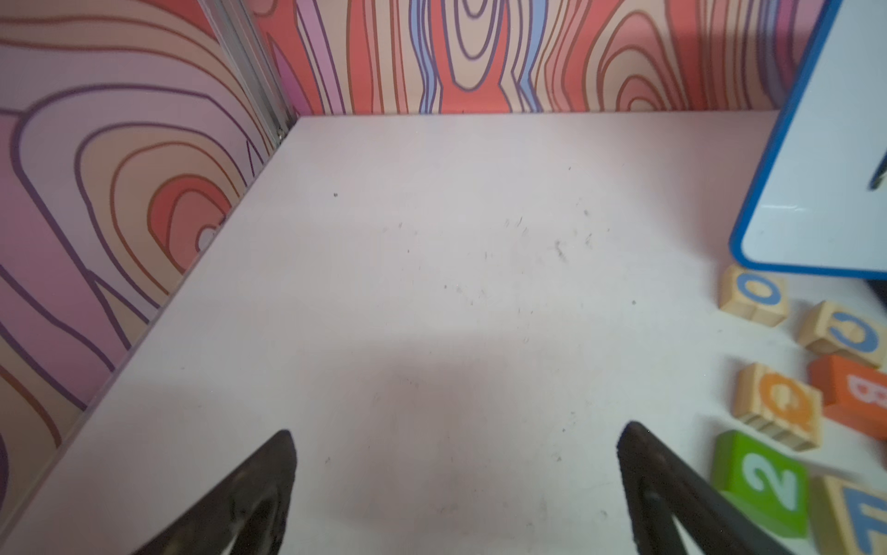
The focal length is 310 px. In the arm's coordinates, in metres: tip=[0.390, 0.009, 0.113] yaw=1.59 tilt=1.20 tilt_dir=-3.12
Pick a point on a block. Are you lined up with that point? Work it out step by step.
Block: at (759, 478)
Going straight down, the gripper lands at: (451, 498)
Offset right in the image ≈ 0.143 m
Offset up in the image ≈ 0.002 m
Image right, in the arm's axes = (cos(yaw), sin(yaw)) = (cos(1.59), sin(1.59)) = (-0.019, 1.000)
Image up, in the arm's axes = (-sin(yaw), cos(yaw)) = (-1.000, -0.019)
Move = offset right * image right + offset up * image up = 0.143 * (-0.019, 1.000) + 0.002 * (-1.000, -0.019) = (-0.005, 0.143) m
Target = tip + move = (0.390, 0.009) + (-0.005, 0.143) = (0.385, 0.152) m
Distance to move = sqrt((-0.005)^2 + 0.143^2) = 0.143 m
Lined up (within 0.02 m)? 0.143 >= 0.02, so no
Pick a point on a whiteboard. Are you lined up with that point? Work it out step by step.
Whiteboard: at (811, 216)
Going straight down, the gripper lands at: (451, 498)
Offset right in the image ≈ 0.222 m
Offset up in the image ≈ 0.123 m
Image right, in the arm's axes = (cos(yaw), sin(yaw)) = (cos(1.59), sin(1.59)) = (-0.019, 1.000)
Image up, in the arm's axes = (-sin(yaw), cos(yaw)) = (-1.000, -0.019)
Move = offset right * image right + offset up * image up = 0.222 * (-0.019, 1.000) + 0.123 * (-1.000, -0.019) = (-0.127, 0.220) m
Target = tip + move = (0.390, 0.009) + (-0.127, 0.220) = (0.263, 0.229) m
Distance to move = sqrt((-0.127)^2 + 0.220^2) = 0.254 m
Lined up (within 0.02 m)? 0.254 >= 0.02, so no
